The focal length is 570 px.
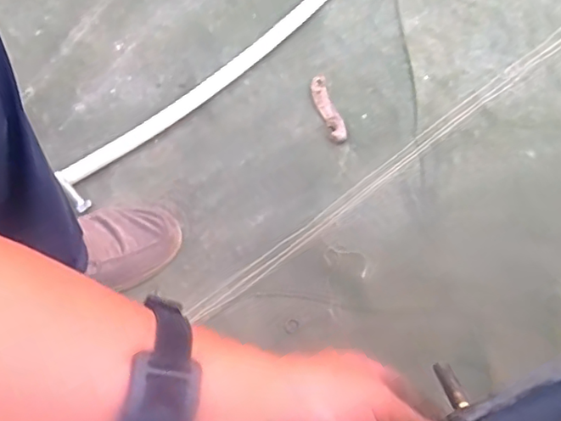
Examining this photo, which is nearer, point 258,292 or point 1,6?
point 258,292

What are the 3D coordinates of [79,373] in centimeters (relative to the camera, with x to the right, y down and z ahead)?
(-9.6, 7.8, 27.4)

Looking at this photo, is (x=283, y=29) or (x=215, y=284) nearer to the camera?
(x=215, y=284)

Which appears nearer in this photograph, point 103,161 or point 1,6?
point 103,161

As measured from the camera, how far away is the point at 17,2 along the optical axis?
795 mm

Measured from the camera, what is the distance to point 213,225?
2.304 ft

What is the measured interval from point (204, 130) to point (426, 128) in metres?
0.287

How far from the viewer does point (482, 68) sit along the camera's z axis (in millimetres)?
759

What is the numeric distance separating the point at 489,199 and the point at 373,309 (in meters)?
0.200

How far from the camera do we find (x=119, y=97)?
2.489 feet

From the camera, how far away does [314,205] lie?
704mm

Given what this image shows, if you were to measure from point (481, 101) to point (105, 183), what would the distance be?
0.496 metres

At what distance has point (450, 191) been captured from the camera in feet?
2.311

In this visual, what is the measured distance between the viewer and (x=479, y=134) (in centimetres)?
73.0

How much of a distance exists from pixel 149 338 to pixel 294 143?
18.24 inches

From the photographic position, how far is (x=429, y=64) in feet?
2.494

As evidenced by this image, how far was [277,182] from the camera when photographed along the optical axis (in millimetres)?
712

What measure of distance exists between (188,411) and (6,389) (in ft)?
0.284

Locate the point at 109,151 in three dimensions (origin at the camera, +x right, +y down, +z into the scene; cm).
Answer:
(-21.5, -7.4, 71.9)

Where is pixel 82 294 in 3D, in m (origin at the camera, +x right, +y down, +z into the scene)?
(-0.098, 0.042, 0.284)

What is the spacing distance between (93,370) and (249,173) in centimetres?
46.2
